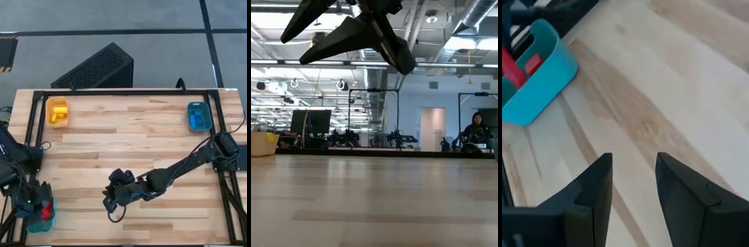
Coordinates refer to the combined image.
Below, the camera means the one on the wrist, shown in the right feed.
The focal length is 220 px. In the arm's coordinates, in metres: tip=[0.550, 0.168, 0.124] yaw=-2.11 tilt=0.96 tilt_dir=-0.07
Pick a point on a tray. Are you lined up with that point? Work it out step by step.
Tray: pixel (532, 76)
Spot straight below the gripper: (697, 196)
Gap right in the picture ~ -0.168 m
Gap up in the picture ~ 0.154 m
Picture right, in the arm's axes = (cos(yaw), sin(yaw)) = (cos(-2.11), sin(-2.11)) = (-0.513, -0.858)
Picture up, in the arm's axes = (-sin(yaw), cos(yaw)) = (0.858, -0.513)
Move = gap right * picture right + gap up * picture up = -0.168 * (-0.513, -0.858) + 0.154 * (0.858, -0.513) = (0.218, 0.065) m
Target = tip + move = (0.550, 0.168) + (0.218, 0.065) = (0.768, 0.233) m
Length of the move = sqrt(0.218**2 + 0.065**2) = 0.227 m
Lined up (within 0.02 m)? 0.227 >= 0.02, so no
